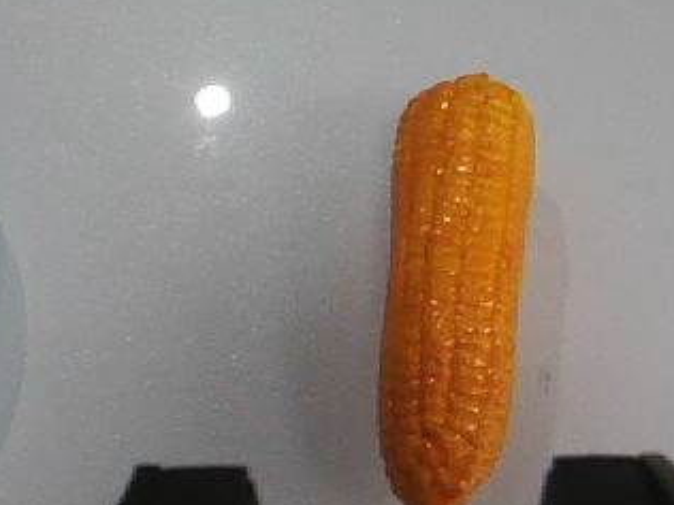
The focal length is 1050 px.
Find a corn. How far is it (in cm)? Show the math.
Position in the image: (463, 139)
Edges: (389, 296), (516, 305)
Size in the image = √((516 − 389)² + (305 − 296)²) = 127 px
True size ≈ 3.7 cm
Depth = focal length × true size / size in the image = 1050 × 3.7 / 127 = 30.6 cm
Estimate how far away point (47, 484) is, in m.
0.328
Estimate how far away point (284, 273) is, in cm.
34.9
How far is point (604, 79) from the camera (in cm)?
36.8
